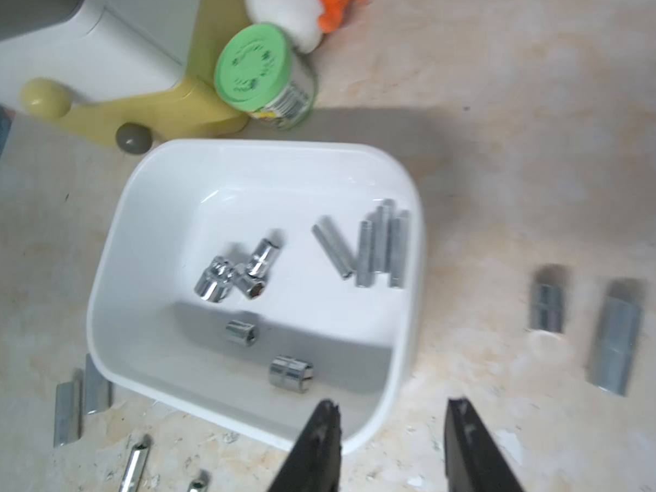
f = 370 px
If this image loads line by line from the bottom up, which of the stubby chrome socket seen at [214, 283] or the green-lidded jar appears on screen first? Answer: The stubby chrome socket
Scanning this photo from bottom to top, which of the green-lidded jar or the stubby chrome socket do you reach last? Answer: The green-lidded jar
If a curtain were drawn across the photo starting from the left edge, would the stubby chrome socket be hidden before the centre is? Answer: Yes
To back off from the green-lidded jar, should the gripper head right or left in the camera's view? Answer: Right
